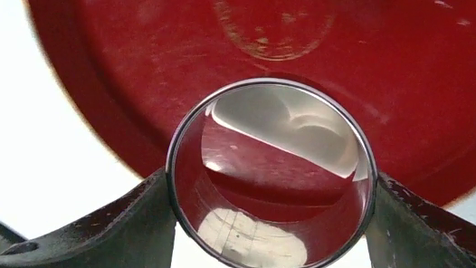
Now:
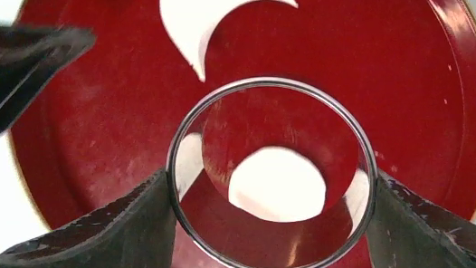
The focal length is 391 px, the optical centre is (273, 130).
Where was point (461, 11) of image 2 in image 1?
out of view
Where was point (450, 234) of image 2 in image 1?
on the gripper
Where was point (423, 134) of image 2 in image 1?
out of view
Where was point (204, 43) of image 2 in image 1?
out of view
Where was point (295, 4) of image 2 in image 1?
out of view
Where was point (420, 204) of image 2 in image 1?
on the gripper
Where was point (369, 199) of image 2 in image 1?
on the gripper
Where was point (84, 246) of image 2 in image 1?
on the gripper
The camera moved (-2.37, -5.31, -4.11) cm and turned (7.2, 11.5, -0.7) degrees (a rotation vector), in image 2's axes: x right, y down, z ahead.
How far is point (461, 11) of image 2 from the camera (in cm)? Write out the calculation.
In image 1: out of view, so can't triangulate
Estimated depth ~ 20.6 cm
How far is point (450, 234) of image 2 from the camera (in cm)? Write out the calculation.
In image 1: it moves with the camera, so can't triangulate
Estimated depth ~ 8.4 cm
